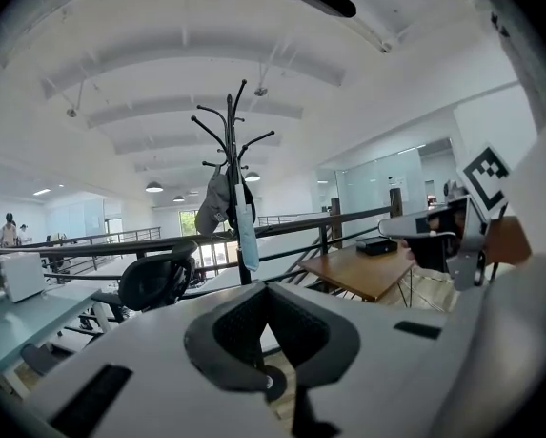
(1) So how much further back is the spot at (x=286, y=225) than the spot at (x=240, y=191), then? Answer in mm. Leave out the unit.
Solution: 574
(2) So how much further back is the spot at (x=248, y=93) than the spot at (x=216, y=85), then? Answer in mm. Leave out the unit.
Solution: 332
(3) So how much further back is the spot at (x=169, y=115) than the spot at (x=355, y=256), then? Answer in mm. Leave out the unit.
Solution: 1545
(4) Camera-to-spot at (x=163, y=281) range? Answer in mm. Leave out the unit.
Solution: 329
